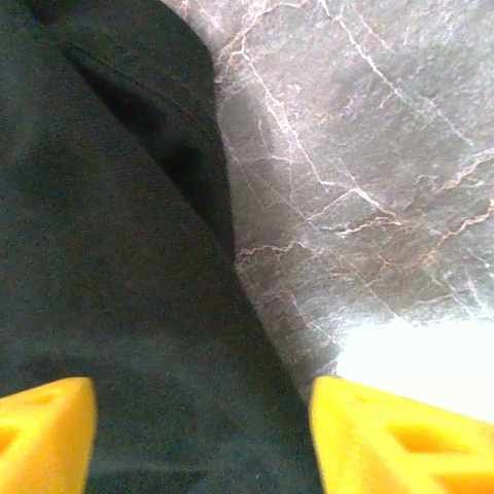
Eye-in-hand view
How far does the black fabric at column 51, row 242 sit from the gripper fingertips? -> The gap is 7 centimeters.
